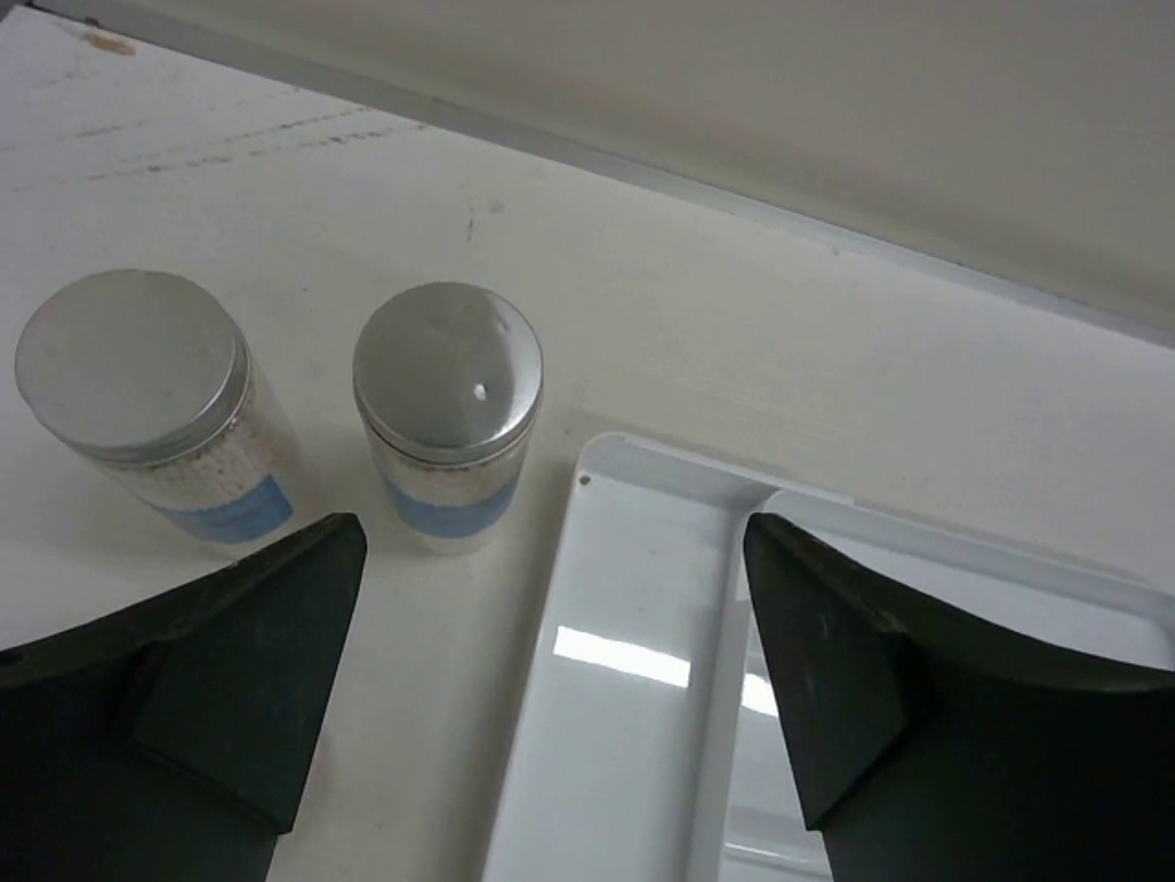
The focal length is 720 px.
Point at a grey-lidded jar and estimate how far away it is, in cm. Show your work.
Location: (447, 357)
Edges: (362, 418), (535, 418)
Apparent size = 535 - 362 = 173 px
Actual size ≈ 5.2 cm
Distance = focal length · actual size / apparent size = 720 · 5.2 / 173 = 21.6 cm
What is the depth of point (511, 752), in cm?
31.1
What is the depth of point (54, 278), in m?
0.36
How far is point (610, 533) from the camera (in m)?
0.36
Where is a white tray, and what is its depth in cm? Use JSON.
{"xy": [647, 772], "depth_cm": 32.4}
